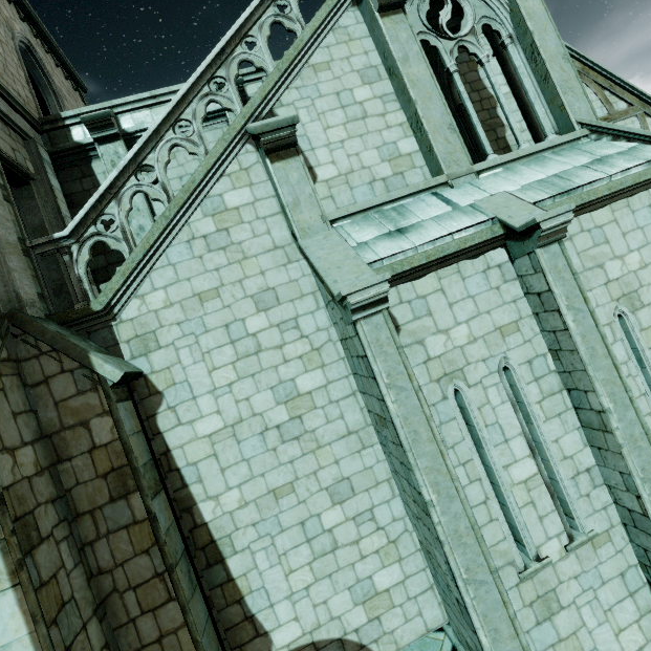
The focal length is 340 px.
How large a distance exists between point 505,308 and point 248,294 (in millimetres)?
4444

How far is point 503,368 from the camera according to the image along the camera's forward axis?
5.69 m

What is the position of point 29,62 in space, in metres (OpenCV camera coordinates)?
(-9.22, -8.21, 10.44)

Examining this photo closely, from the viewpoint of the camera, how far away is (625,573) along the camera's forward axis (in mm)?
5382

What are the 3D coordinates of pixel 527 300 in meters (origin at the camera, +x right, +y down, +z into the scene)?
(3.43, -0.43, 5.67)

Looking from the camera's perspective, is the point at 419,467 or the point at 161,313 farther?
the point at 161,313

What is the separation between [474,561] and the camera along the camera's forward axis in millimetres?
4540

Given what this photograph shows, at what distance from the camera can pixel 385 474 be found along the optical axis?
6.05m

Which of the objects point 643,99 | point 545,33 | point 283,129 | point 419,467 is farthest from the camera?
point 643,99

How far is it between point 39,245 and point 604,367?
30.2 ft

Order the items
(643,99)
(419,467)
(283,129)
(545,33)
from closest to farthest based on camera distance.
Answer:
1. (419,467)
2. (283,129)
3. (545,33)
4. (643,99)

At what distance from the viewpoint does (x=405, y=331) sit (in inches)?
210

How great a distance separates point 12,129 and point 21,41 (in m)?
5.61

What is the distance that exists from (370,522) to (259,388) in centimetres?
307

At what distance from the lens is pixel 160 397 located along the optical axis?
5.68 m

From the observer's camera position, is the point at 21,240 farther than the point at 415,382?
Yes

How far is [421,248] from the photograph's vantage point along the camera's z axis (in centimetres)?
532

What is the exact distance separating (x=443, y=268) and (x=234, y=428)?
4455 mm

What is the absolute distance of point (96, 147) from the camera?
8200mm

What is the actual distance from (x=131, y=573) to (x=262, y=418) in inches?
107

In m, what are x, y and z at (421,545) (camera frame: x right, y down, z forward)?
(1.63, 3.72, 5.69)

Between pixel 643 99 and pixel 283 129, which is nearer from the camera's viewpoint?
pixel 283 129

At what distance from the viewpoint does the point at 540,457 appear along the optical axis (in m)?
5.67
